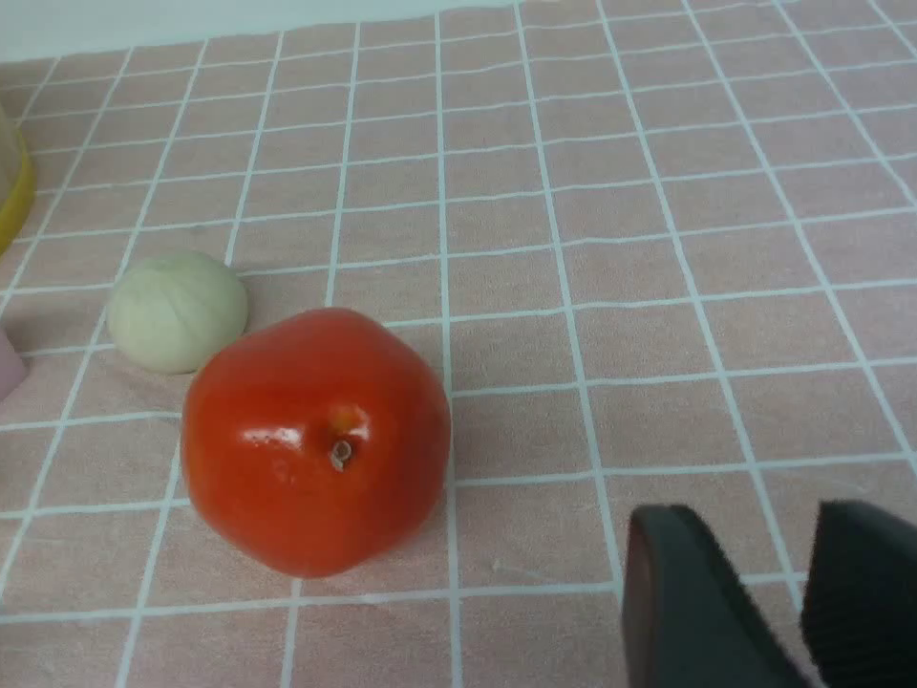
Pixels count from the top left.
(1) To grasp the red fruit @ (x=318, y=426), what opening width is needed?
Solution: Best guess: 7.7 cm.
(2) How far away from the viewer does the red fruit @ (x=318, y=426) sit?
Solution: 22.8 cm.
